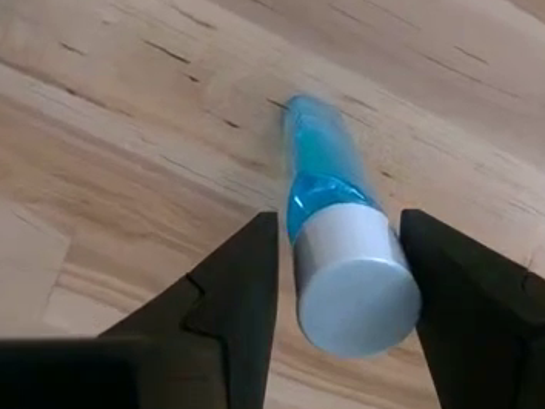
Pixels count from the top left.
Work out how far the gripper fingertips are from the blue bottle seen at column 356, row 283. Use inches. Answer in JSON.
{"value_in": 1.0}
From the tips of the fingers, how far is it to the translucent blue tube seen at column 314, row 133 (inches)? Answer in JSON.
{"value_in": 1.4}
